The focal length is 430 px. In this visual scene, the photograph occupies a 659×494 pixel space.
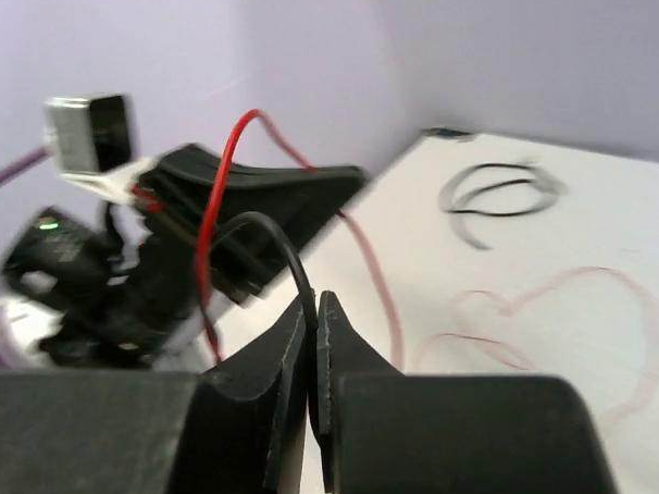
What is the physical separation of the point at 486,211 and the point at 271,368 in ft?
2.276

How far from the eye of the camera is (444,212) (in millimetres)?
760

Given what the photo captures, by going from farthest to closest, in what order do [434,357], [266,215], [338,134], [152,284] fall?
[338,134] → [434,357] → [152,284] → [266,215]

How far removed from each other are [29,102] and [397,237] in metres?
0.602

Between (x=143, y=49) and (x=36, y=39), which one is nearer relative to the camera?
(x=36, y=39)

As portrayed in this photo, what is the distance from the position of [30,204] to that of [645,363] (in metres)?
0.832

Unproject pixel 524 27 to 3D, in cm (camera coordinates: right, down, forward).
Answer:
(29.8, -33.4, 64.5)

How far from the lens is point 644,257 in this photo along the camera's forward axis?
523 millimetres

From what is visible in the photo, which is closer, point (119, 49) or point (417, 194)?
point (119, 49)

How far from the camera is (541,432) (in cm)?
3.0

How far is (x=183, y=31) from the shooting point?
2.243 feet

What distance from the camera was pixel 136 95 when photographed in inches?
26.72

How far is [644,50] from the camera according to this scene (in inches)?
21.28

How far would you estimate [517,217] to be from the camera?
0.669 metres

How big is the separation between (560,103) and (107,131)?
69.4 cm

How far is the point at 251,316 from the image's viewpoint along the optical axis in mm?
810

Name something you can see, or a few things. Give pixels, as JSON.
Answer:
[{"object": "pink cable", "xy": [374, 270]}]

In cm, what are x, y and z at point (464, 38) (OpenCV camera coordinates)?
(23.7, -36.5, 74.3)
